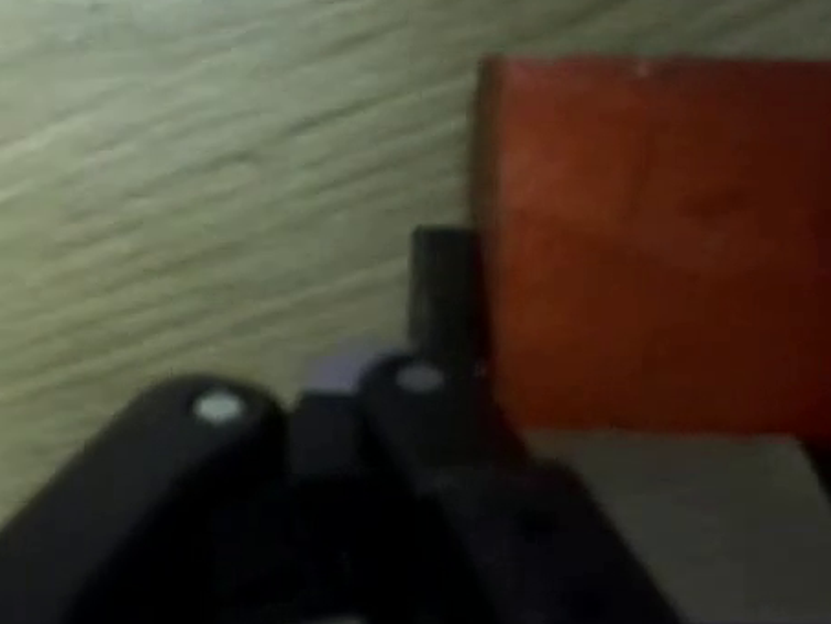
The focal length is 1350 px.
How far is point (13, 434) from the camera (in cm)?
19.8
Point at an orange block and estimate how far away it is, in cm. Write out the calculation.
Location: (679, 173)
Edges: (674, 431), (680, 59)
Size in the image = √((680 - 674)² + (431 - 59)²) = 372 px
True size ≈ 3.9 cm
Distance = focal length × true size / size in the image = 1350 × 3.9 / 372 = 14.2 cm
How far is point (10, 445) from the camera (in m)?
0.198
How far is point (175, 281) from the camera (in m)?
0.197
